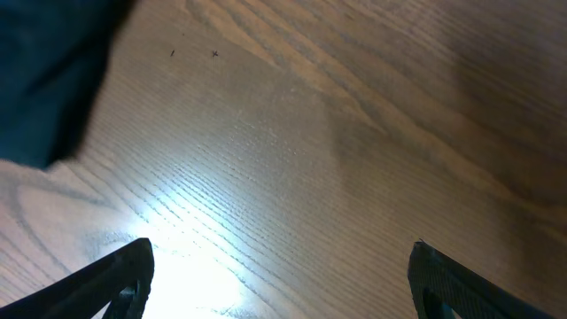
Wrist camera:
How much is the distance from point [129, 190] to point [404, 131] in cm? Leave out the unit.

24.3

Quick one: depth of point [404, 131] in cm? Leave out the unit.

23.9

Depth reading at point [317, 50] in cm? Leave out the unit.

24.4

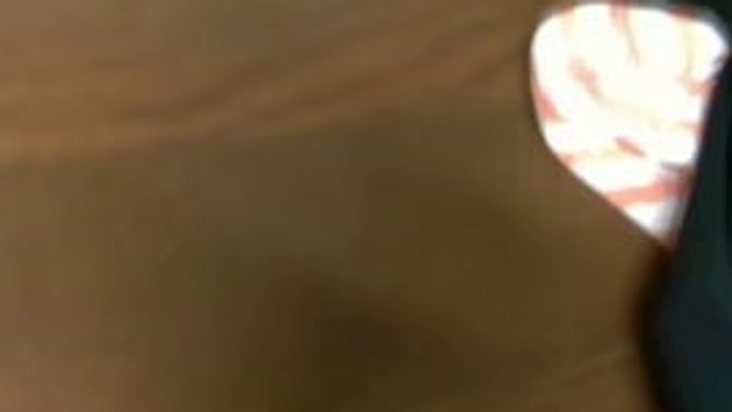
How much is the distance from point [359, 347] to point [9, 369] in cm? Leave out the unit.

12.5

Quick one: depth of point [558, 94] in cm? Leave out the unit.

36.4

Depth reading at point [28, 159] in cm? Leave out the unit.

35.0

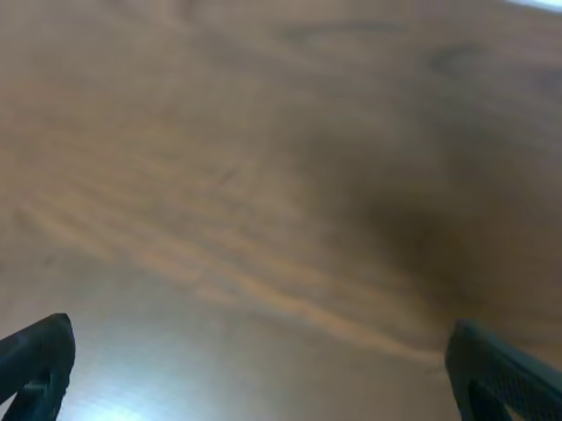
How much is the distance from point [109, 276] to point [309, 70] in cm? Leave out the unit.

24.2

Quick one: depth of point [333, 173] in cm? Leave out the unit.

31.3

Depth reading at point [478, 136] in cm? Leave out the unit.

32.4

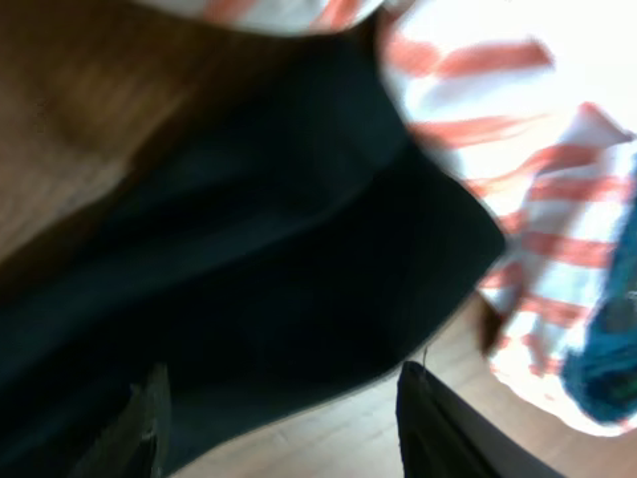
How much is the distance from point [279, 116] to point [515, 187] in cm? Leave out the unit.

8.5

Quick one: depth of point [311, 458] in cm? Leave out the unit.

19.6

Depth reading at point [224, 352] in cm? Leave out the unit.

15.0

